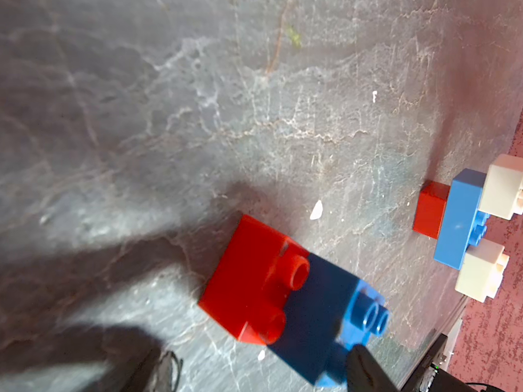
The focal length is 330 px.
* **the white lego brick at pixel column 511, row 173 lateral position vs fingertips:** 16.2 cm to the right.
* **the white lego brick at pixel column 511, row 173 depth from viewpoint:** 21.1 cm.
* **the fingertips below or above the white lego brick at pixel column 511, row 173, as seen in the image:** Below.
